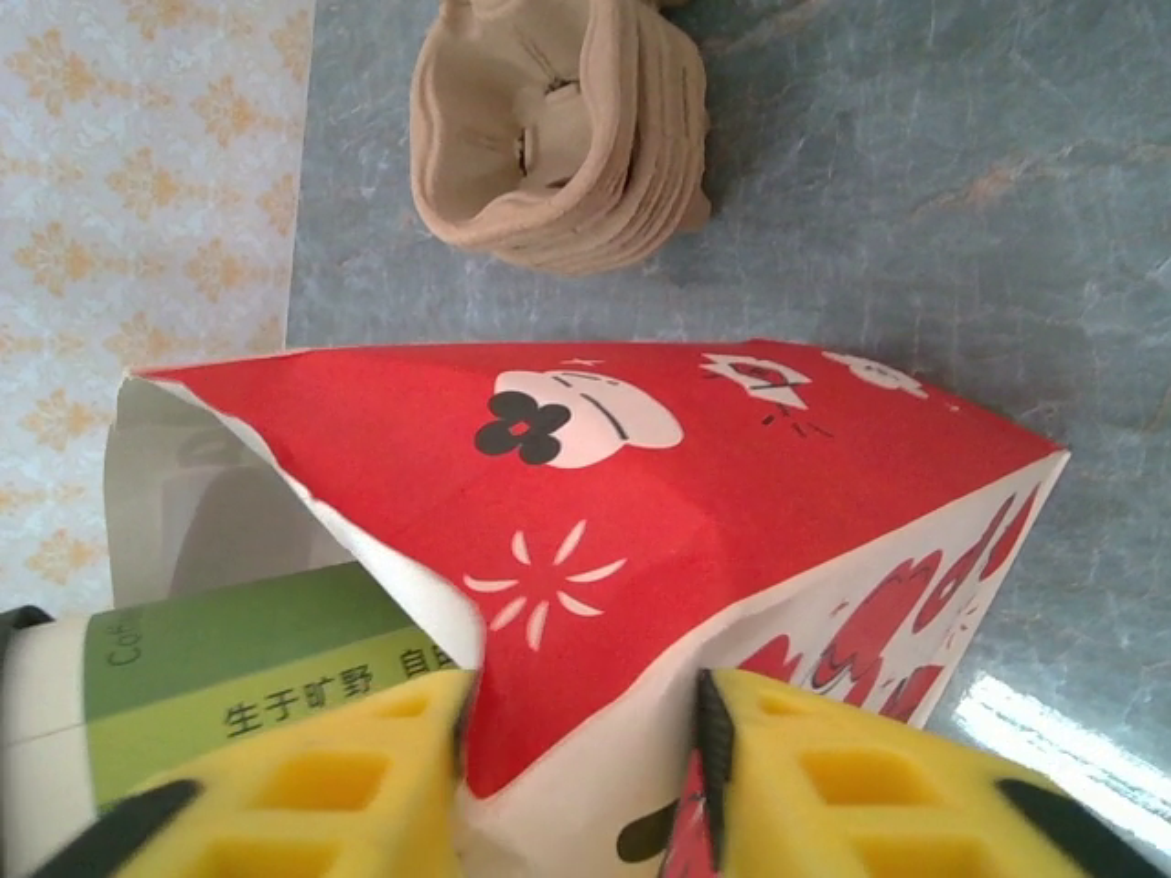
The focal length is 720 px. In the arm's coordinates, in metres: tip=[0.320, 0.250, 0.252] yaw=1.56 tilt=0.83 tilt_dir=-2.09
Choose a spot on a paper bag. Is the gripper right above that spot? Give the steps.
Paper bag: pixel (604, 520)
Where the gripper would land: (595, 701)
Offset right in the image ≈ -0.009 m
Offset up in the image ≈ 0.022 m
Image right, in the arm's axes = (cos(yaw), sin(yaw)) = (cos(1.56), sin(1.56)) = (0.011, 1.000)
Image up, in the arm's axes = (-sin(yaw), cos(yaw)) = (-1.000, 0.011)
Move = offset right · image right + offset up · image up = -0.009 · (0.011, 1.000) + 0.022 · (-1.000, 0.011) = (-0.022, -0.009) m
Goal = tip + move = (0.320, 0.250) + (-0.022, -0.009) = (0.298, 0.241) m
Distance to move = √((-0.022)² + (-0.009)²) = 0.024 m
Lined up (within 0.02 m)? 0.024 ≥ 0.02, so no
